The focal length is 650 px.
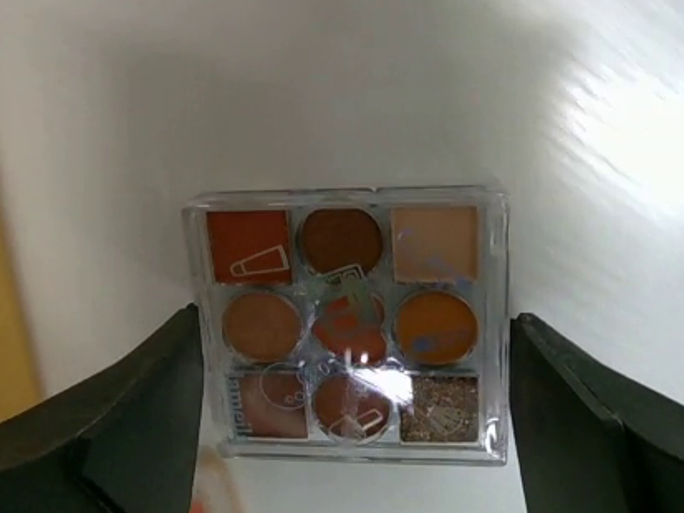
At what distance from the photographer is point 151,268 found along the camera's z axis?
159 mm

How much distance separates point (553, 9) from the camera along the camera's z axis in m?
0.126

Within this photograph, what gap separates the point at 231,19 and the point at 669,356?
0.418 feet

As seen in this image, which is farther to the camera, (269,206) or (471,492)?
(471,492)

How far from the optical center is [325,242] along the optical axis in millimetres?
131

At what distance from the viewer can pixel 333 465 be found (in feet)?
0.586

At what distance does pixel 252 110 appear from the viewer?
0.139m

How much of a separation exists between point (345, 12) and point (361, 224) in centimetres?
4.3

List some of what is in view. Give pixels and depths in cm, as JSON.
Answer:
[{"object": "square brown palette", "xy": [348, 328], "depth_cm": 13.6}]

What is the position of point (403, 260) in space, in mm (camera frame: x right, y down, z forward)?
(12, 1, 130)

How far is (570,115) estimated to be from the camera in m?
0.134

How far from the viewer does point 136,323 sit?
167mm

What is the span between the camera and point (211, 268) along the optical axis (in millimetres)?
137

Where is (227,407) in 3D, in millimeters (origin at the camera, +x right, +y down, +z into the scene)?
(-25, 33, 146)

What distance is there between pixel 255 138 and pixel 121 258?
47mm

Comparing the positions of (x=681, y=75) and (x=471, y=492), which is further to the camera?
(x=471, y=492)

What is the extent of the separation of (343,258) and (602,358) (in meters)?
0.071
